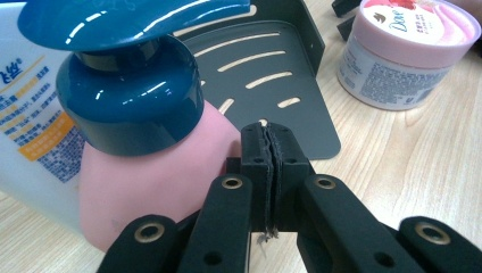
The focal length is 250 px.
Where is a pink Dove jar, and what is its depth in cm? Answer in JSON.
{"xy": [409, 51], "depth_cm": 19.2}
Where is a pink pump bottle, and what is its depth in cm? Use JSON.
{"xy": [154, 171], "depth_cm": 8.4}
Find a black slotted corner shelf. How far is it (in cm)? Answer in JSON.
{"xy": [267, 73], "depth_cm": 26.8}
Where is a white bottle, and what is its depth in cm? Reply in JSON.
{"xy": [28, 107], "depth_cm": 8.1}
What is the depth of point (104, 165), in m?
0.094
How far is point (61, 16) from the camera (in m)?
0.053
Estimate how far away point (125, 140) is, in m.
0.069
